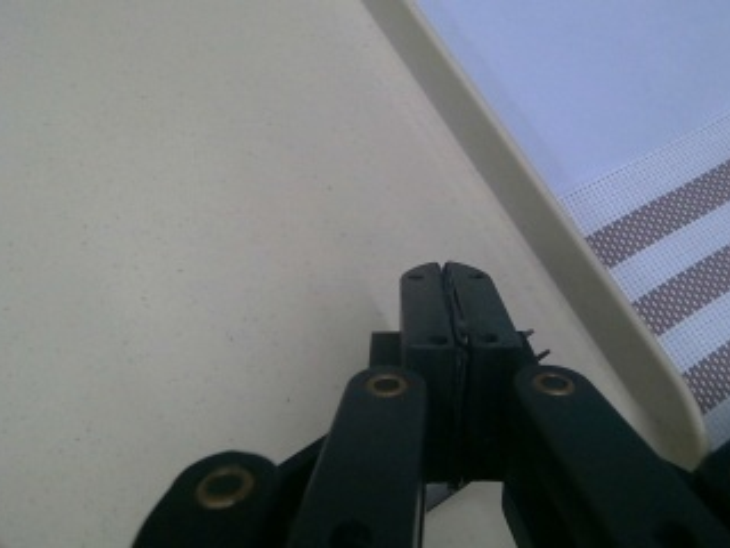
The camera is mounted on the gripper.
Input: how far the tray floor seen at (147,229) from pixel (393,425)
Output: Somewhere around 3.9 in.
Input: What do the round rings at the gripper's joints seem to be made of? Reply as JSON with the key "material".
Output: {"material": "brass-colored metal"}
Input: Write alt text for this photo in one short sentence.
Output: A black robotic gripper with its fingers closed hovers over a cream, speckled tray beside a striped woven fabric.
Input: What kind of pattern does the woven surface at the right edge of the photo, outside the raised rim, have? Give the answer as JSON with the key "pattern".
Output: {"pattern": "stripes"}
